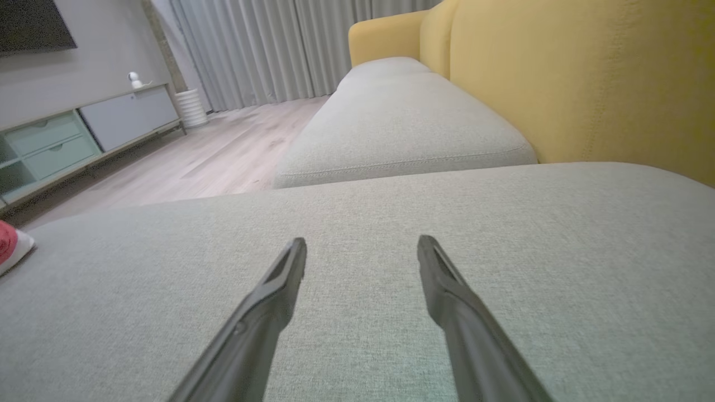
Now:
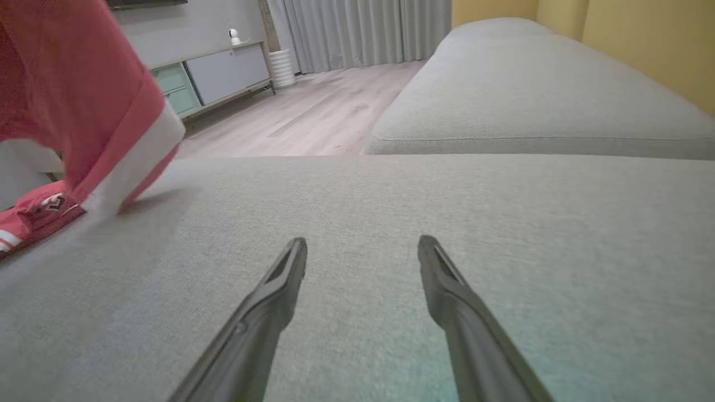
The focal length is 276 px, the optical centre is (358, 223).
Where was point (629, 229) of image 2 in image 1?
[424, 222]
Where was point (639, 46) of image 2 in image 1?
[481, 82]
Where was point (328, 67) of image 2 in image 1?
[241, 104]
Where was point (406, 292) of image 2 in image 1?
hidden
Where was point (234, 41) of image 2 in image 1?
[135, 84]
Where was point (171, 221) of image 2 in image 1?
[78, 272]
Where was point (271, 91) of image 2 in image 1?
[182, 131]
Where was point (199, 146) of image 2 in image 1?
[102, 196]
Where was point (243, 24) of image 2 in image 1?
[144, 67]
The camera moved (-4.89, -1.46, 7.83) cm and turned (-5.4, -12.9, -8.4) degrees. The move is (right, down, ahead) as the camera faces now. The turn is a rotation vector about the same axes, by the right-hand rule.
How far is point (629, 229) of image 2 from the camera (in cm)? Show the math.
Match in image 1: (424, 222)
Lens distortion: too large to triangulate
Estimated depth ≈ 17.0 cm
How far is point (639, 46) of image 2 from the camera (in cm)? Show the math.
Match in image 1: (481, 82)
Lens distortion: too large to triangulate
Estimated depth ≈ 62.9 cm
